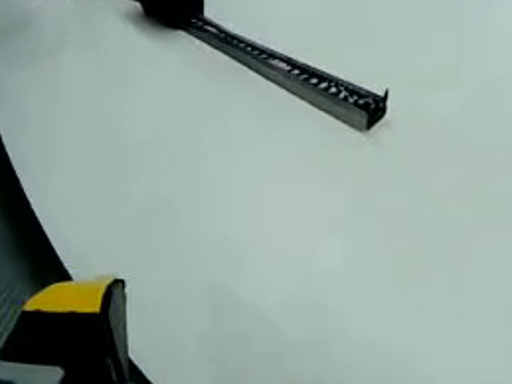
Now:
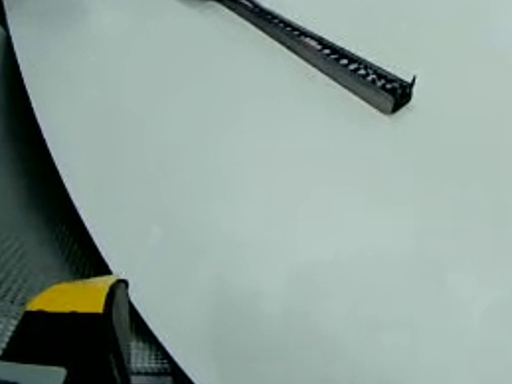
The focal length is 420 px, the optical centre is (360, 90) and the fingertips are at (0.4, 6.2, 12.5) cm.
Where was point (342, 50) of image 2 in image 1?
[312, 69]
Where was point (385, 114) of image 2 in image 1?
[360, 131]
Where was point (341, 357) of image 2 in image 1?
[336, 380]
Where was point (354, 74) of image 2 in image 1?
[326, 92]
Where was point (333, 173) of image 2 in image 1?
[312, 196]
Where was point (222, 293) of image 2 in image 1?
[211, 328]
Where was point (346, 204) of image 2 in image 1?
[329, 227]
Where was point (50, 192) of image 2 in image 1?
[31, 243]
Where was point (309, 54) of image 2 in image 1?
[279, 76]
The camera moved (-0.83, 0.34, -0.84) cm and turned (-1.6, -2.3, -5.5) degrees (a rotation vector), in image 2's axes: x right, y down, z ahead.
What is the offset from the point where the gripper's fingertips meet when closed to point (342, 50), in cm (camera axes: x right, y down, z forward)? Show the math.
In image 1: (312, 69)
Lens distortion: small
With the camera's turn undone = (312, 69) rotated by (1.6, 2.3, 5.5) degrees = (332, 54)
Disparity in x = 332 - 342 = -10 px
Pixels from centre = 332 - 360 = -28 px
Depth = (focal length · move right - pixels from centre · move ahead) / disparity = (420 · (-0.83) - (-28) · (-0.84)) / (-10) = (-348.6 - 23.52) / (-10) = -372.12 / (-10) = 37.2 cm
Right of the camera = (x - centre x) · depth / focal length = (342 - 360) · 37.2 / 420 = -1.6 cm
Down from the camera = (y - centre y) · depth / focal length = (50 - 90) · 37.2 / 420 = -3.5 cm
From the fingertips = (right, down, depth) - fingertips = (-1.6, -3.5, 37.2) - (0.4, 6.2, 12.5) = (-2.0, -9.7, 24.7) cm
Is that point where the fingertips would close? no
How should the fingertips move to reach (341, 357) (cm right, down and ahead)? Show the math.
In image 1: (336, 380)
Lens distortion: too large to triangulate
Depth ≈ 18.5 cm
Right of the camera ≈ -1.0 cm
Down from the camera ≈ 13.8 cm
From the fingertips = (right, down, depth) - fingertips = (-1.0, 13.8, 18.5) - (0.4, 6.2, 12.5) = (-1.4, 7.6, 6.0) cm
Is that point where the fingertips would close? no
